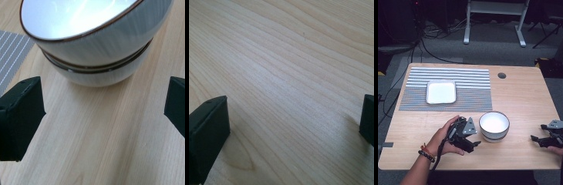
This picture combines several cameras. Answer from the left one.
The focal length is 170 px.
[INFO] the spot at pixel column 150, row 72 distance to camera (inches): 7.9
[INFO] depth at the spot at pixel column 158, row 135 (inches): 6.7
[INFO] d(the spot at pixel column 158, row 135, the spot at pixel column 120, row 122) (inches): 1.6
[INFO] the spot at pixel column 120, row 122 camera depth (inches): 7.1
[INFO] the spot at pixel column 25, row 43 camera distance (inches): 9.9
